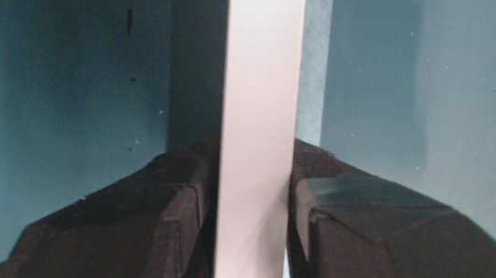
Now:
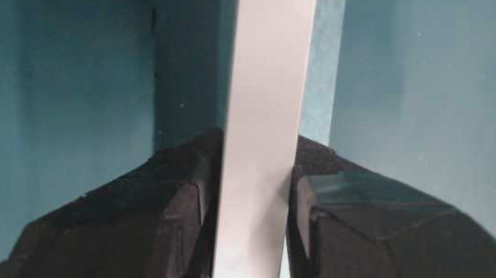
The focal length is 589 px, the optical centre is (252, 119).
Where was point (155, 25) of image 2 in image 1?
[132, 29]
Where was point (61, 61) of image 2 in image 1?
[31, 71]
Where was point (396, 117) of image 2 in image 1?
[394, 129]
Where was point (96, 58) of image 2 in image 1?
[69, 67]
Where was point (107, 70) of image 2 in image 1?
[81, 80]
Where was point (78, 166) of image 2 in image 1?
[48, 189]
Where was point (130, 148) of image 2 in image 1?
[105, 167]
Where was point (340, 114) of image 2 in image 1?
[333, 127]
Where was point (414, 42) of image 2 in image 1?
[408, 45]
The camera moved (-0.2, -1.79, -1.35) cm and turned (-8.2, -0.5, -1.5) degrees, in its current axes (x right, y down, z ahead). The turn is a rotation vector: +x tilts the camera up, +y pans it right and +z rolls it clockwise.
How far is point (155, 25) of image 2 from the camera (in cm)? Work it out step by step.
Match in image 1: (132, 29)
Lens distortion: small
Corrected for the turn = (132, 29) rotated by (8.2, 0.5, 1.5) degrees = (137, -63)
Shift in y = -63 - 25 = -88 px
Pixels from centre = -63 - 119 = -182 px
Depth = (focal length * move down - pixels from centre * move ahead) / shift = (589 * (-1.79) - (-182) * (-1.35)) / (-88) = (-1054.31 - 245.7) / (-88) = -1300.01 / (-88) = 14.8 cm
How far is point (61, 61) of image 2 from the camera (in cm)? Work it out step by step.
Match in image 1: (31, 71)
Lens distortion: small
Corrected for the turn = (31, 71) rotated by (8.2, 0.5, 1.5) degrees = (34, -21)
Shift in y = -21 - 61 = -82 px
Pixels from centre = -21 - 119 = -140 px
Depth = (focal length * move down - pixels from centre * move ahead) / shift = (589 * (-1.79) - (-140) * (-1.35)) / (-82) = (-1054.31 - 189) / (-82) = -1243.31 / (-82) = 15.2 cm
